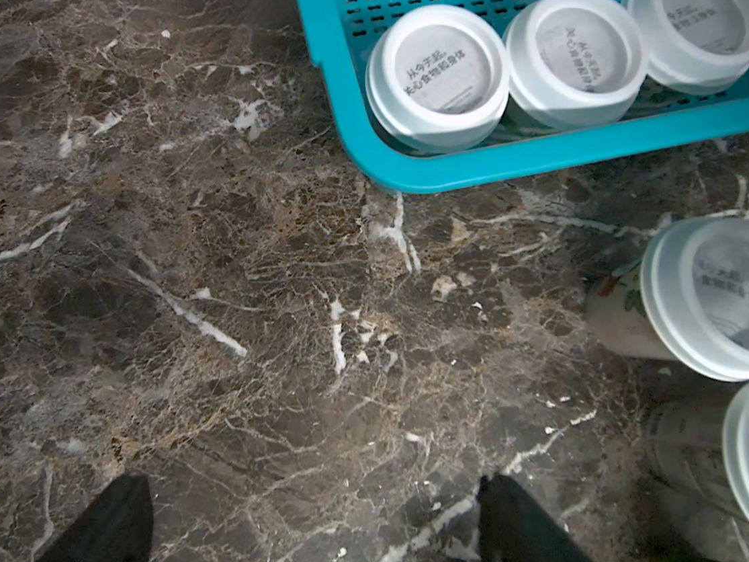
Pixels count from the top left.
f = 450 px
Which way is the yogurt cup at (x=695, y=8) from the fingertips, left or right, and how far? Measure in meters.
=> Right: 0.212 meters
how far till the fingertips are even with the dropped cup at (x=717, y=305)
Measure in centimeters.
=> 11.2 centimeters
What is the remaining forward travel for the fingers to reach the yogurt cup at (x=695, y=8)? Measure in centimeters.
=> 21.5 centimeters
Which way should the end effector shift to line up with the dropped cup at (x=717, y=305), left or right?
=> Right
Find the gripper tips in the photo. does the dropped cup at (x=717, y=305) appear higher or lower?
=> Higher
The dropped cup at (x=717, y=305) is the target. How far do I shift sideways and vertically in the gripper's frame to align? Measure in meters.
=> Right: 0.188 meters; down: 0.033 meters
